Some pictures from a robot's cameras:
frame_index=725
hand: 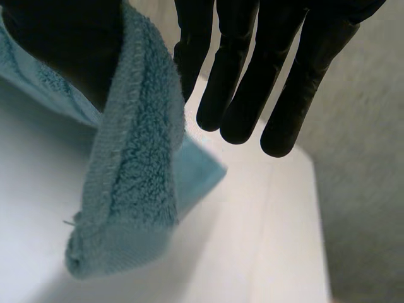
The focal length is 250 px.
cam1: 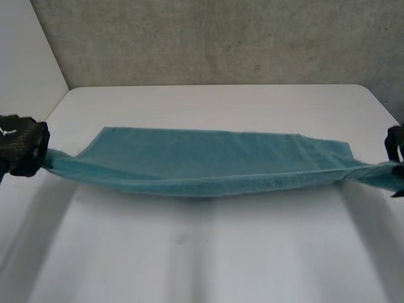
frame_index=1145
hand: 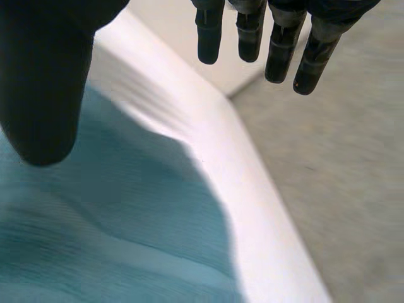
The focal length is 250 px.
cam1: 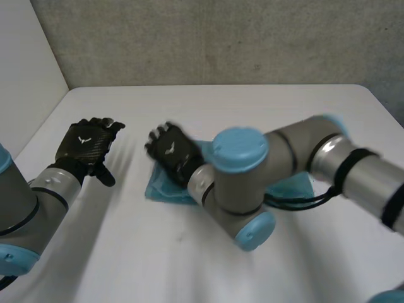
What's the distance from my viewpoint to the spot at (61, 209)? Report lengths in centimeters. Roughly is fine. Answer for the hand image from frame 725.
roughly 25 centimeters
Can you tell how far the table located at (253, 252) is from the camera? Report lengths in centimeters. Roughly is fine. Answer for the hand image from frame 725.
roughly 33 centimeters
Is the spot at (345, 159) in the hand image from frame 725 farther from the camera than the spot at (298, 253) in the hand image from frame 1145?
yes
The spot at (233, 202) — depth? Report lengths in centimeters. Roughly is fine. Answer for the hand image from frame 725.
roughly 39 centimeters
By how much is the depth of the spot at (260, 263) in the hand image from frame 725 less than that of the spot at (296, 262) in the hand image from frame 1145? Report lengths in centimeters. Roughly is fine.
14 centimeters
